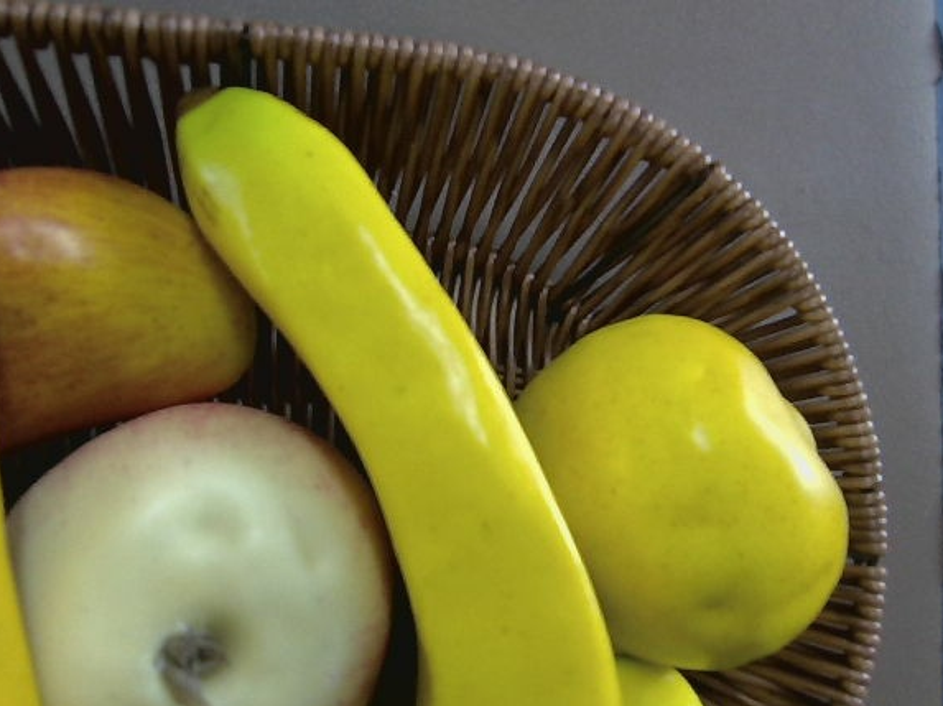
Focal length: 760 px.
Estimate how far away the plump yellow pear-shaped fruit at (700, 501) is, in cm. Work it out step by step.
True size: about 7.3 cm
Endpoints: (623, 320), (765, 654)
Apparent size = sqrt((765 - 623)^2 + (654 - 320)^2) = 363 px
Distance = focal length * true size / apparent size = 760 * 7.3 / 363 = 15.3 cm
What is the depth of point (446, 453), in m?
0.127
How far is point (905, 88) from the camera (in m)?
0.233
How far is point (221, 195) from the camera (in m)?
0.136
